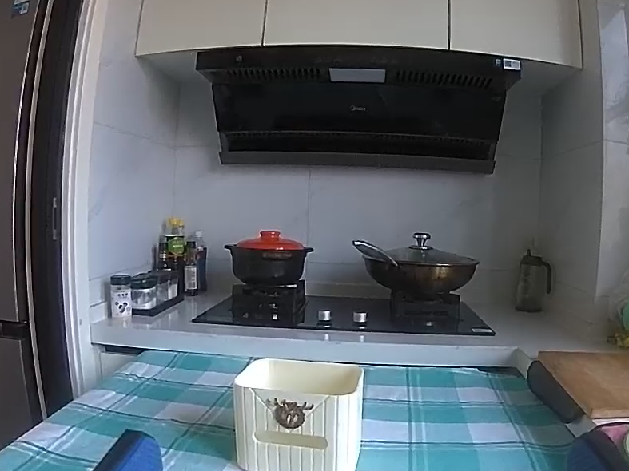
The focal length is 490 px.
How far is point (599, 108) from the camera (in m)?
1.121
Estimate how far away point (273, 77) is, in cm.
132.4
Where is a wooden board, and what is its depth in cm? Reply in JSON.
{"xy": [608, 385], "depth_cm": 76.0}
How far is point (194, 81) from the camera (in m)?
1.539
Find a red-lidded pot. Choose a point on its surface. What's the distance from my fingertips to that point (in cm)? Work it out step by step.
Where the fingertips would meet: at (366, 422), depth: about 12.9 cm
Red-lidded pot: at (271, 259), depth: about 132.3 cm
Ahead = object depth - fingertip depth = 132.3 - 12.9 = 119.4 cm
Right of the fingertips: about -24.9 cm
Down from the fingertips: about -11.0 cm
Straight-line distance = sqrt(ahead^2 + right^2 + down^2) = sqrt(119.4^2 + (-24.9)^2 + (-11.0)^2) = 122.5 cm
